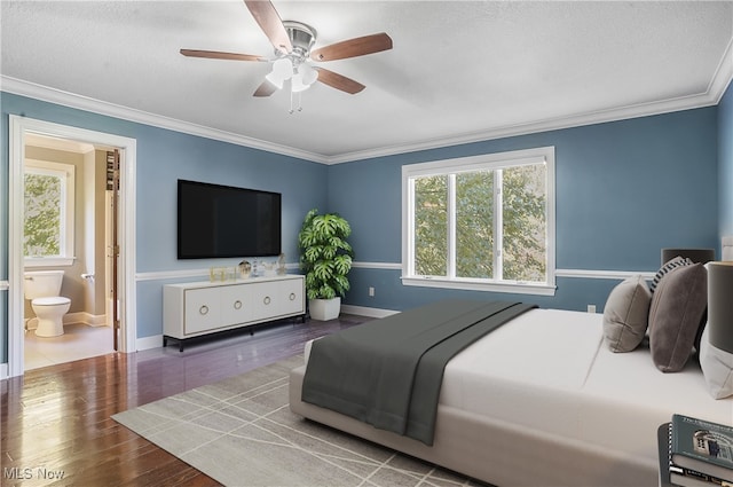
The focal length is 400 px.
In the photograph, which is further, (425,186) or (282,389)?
(425,186)

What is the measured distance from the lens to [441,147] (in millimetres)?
5410

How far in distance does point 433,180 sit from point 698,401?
14.3 feet

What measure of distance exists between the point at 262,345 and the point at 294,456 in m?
2.41

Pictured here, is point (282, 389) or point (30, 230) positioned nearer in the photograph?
point (282, 389)

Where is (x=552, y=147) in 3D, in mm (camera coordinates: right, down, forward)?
(2136, -1104, 4578)

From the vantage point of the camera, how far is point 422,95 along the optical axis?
3.74 metres

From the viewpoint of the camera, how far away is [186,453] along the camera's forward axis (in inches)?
85.3

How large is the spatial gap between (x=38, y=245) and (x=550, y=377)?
653 centimetres

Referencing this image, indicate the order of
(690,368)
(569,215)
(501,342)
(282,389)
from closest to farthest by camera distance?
(690,368) < (501,342) < (282,389) < (569,215)

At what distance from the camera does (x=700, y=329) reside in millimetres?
1750

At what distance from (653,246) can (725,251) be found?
2.69 feet

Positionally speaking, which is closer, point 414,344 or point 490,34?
point 414,344

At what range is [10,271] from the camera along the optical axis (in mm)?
3424

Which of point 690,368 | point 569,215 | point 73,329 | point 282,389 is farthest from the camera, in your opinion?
point 73,329

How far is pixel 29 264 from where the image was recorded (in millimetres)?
5289

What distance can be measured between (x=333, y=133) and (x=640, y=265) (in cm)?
375

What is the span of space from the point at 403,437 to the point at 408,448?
0.06m

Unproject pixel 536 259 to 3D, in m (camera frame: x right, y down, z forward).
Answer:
(2.04, 0.19, 4.77)

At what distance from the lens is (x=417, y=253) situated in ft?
18.9

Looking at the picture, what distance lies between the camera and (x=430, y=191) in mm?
5617

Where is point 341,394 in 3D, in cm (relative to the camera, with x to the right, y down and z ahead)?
(-14, 85, 223)

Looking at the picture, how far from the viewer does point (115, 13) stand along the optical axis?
7.77ft
